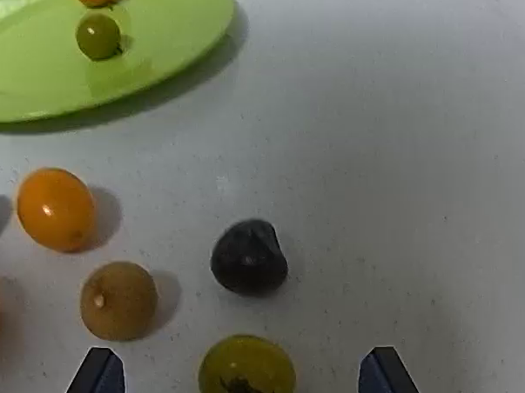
To slide the yellow-green fruit located at (x=245, y=371) toward the brown fruit located at (x=119, y=293), which way should I push it, left or right, from the camera's view?
left

Name the side of the yellow-green fruit located at (x=245, y=371) where the green fruit located at (x=100, y=38) is, right or left.
left

In a top-to-bottom list of what's in the photo, would the brown fruit located at (x=119, y=293) be placed after the yellow-green fruit located at (x=245, y=371)?
no

When painting this scene from back to front, would the brown fruit located at (x=119, y=293) be painted after the green fruit located at (x=100, y=38)?
yes

Of left or right, which half of the picture contains the green fruit located at (x=100, y=38)?
left

